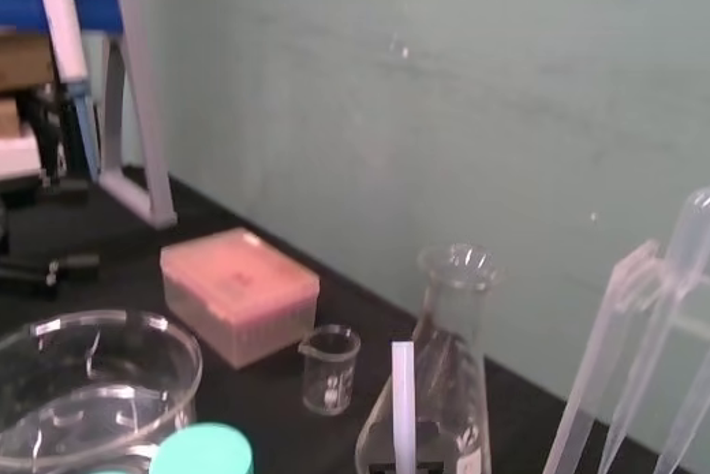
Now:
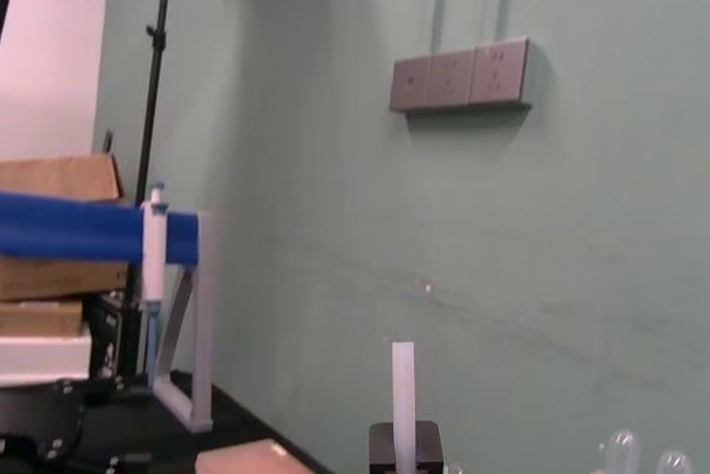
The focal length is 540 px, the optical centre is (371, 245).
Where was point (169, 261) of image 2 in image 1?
[86, 27]
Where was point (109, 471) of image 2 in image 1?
[50, 278]
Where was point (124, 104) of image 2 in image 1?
out of view
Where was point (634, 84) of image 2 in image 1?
out of view
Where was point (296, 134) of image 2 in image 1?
out of view
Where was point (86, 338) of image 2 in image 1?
[30, 139]
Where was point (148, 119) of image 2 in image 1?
out of view
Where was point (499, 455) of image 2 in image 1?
[483, 229]
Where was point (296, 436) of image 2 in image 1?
[271, 224]
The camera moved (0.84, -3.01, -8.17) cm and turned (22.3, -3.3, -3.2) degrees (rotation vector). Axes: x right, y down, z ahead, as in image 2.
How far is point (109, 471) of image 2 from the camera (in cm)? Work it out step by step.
In image 1: (50, 278)
Lens distortion: small
Corrected for the turn = (50, 278) rotated by (-22.3, 3.3, 3.2) degrees = (54, 481)
Parallax in x = 54 - 109 = -55 px
Pixels from centre = 54 - 371 = -317 px
Depth = (focal length * move right - pixels from centre * move ahead) / parallax = (540 * 0.84 - (-317) * (-8.17)) / (-55) = (453.6 - 2589.89) / (-55) = -2136.29 / (-55) = 38.8 cm
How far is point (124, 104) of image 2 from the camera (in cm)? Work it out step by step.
In image 1: out of view, so can't triangulate
Estimated depth: about 216.0 cm
